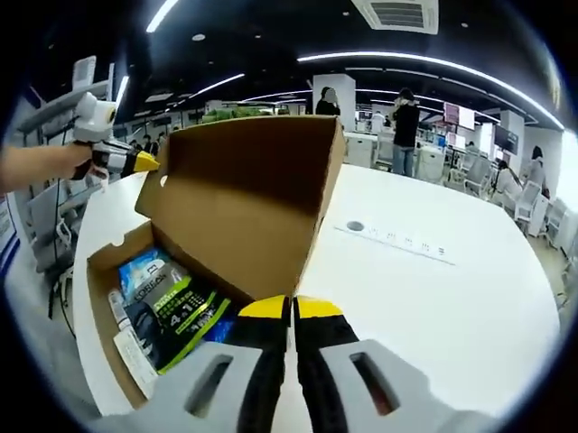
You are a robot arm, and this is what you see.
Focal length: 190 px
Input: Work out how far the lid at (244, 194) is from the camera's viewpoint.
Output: 7.9 inches
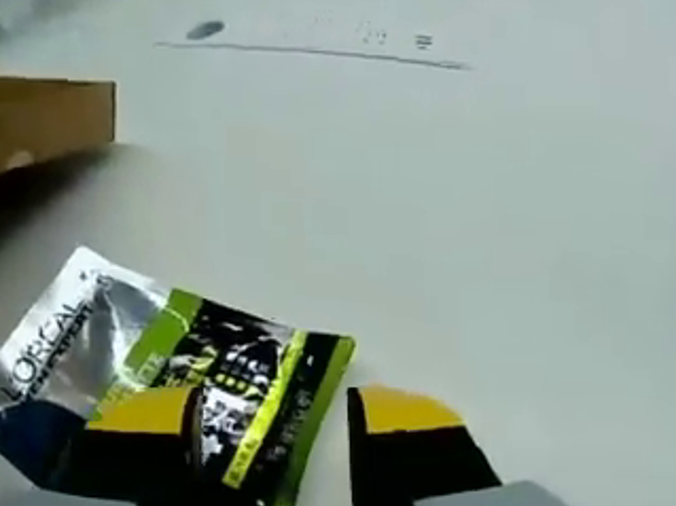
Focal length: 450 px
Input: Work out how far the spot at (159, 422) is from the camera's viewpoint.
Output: 3.4 inches
